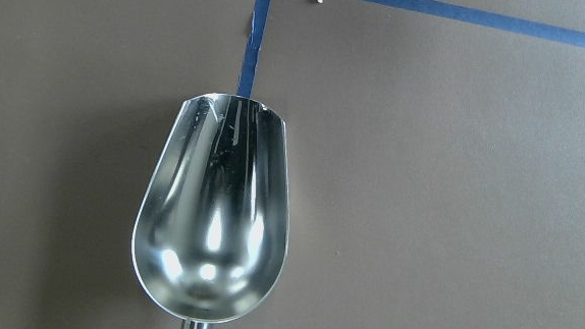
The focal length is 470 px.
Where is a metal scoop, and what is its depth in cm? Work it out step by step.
Location: (210, 236)
Edge pixels: (138, 218), (281, 266)
Apparent size = sqrt((281 - 138)^2 + (266 - 218)^2) = 151 px
Real size ≈ 9.8 cm
Depth = focal length * real size / apparent size = 470 * 9.8 / 151 = 30.5 cm
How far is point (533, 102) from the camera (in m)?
0.337
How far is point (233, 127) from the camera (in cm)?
32.1
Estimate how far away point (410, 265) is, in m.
0.338
